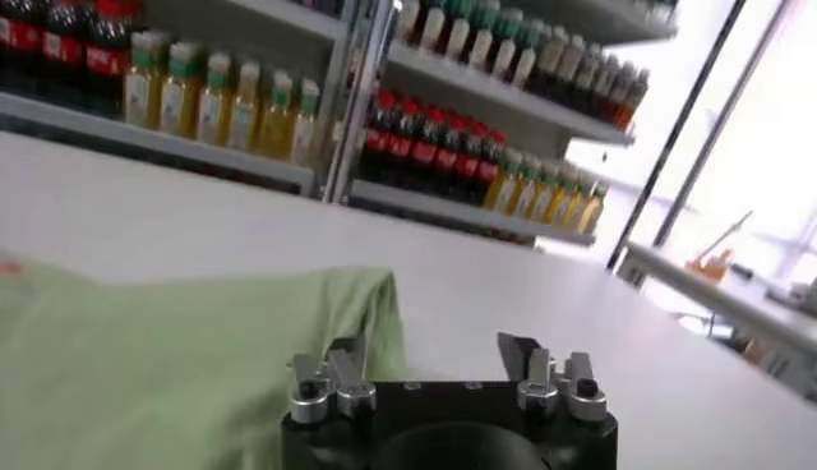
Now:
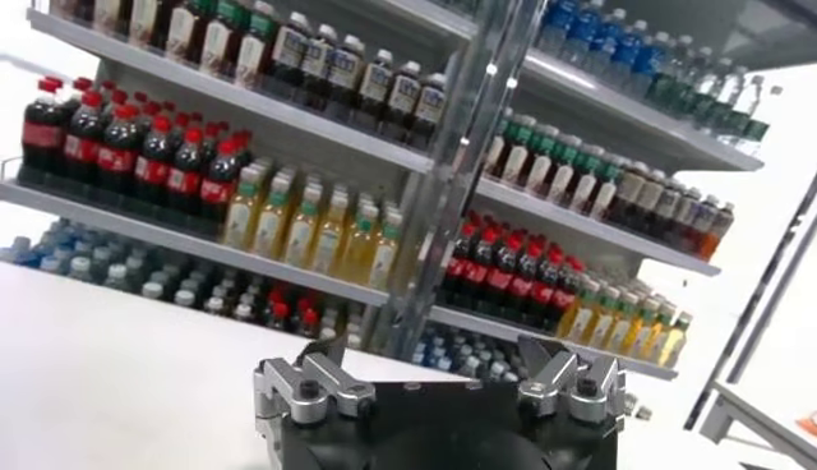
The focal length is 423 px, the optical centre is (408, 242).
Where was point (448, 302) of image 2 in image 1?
[374, 178]
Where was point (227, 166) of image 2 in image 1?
[114, 31]
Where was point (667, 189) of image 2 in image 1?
[585, 57]
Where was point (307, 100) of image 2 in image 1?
out of view
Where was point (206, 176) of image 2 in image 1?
[89, 42]
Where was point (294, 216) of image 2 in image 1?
[202, 90]
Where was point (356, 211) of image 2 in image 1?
[270, 83]
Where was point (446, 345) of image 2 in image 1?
hidden
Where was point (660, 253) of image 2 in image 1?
[579, 125]
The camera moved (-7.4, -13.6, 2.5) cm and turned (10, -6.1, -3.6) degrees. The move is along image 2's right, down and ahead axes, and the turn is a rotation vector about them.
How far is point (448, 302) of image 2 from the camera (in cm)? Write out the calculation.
In image 1: (374, 178)
Lens distortion: small
Corrected for the turn = (374, 178) rotated by (-10, 6.1, 3.6) degrees = (421, 252)
Parallax in y = 252 − 302 = -50 px
Pixels from centre = 252 − 242 = 10 px
Depth = (focal length × move down − pixels from centre × move ahead) / parallax = (423 × (-13.6) − 10 × 2.5) / (-50) = (-5752.8 − 25) / (-50) = -5777.8 / (-50) = 115.6 cm
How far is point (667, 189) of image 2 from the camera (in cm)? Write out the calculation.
In image 1: (585, 57)
Lens distortion: small
Corrected for the turn = (585, 57) rotated by (-10, 6.1, 3.6) degrees = (638, 145)
Parallax in y = 145 − 189 = -44 px
Pixels from centre = 145 − 242 = -97 px
Depth = (focal length × move down − pixels from centre × move ahead) / parallax = (423 × (-13.6) − (-97) × 2.5) / (-44) = (-5752.8 − (-242.5)) / (-44) = -5510.3 / (-44) = 125.2 cm
